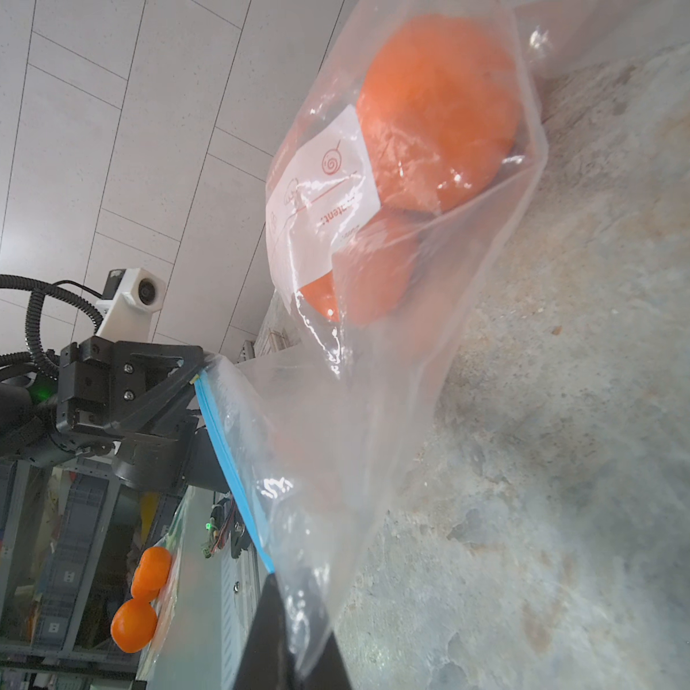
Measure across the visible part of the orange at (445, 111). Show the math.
True size ≈ 7.1 cm
Edges: (360, 125), (518, 100)
Size in the image = √((518 − 360)² + (125 − 100)²) = 160 px
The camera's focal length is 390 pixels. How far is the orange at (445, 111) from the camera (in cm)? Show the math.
Depth = focal length × true size ÷ size in the image = 390 × 7.1 ÷ 160 = 17.3 cm
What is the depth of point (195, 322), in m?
0.72
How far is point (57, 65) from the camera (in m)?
0.55
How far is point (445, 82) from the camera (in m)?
0.17
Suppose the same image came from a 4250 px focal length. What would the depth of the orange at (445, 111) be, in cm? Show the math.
Depth = focal length × true size ÷ size in the image = 4250 × 7.1 ÷ 160 = 188.6 cm
